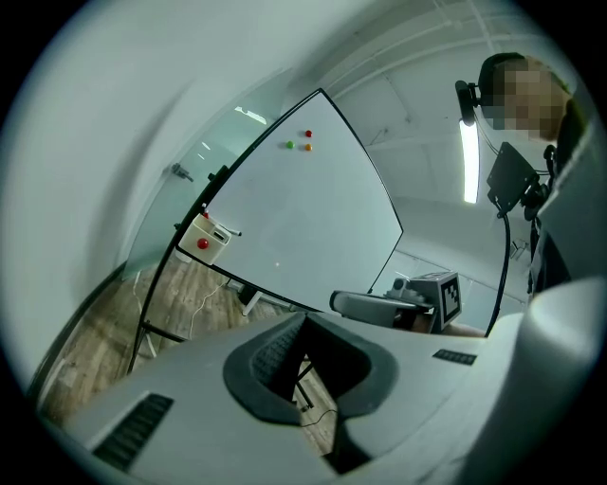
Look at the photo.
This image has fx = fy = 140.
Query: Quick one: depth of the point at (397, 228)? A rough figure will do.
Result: About 101 cm.
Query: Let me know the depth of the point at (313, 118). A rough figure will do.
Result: About 50 cm.
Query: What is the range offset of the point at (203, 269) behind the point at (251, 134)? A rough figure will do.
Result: About 52 cm.
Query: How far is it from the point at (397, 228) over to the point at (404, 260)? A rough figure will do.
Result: About 252 cm.
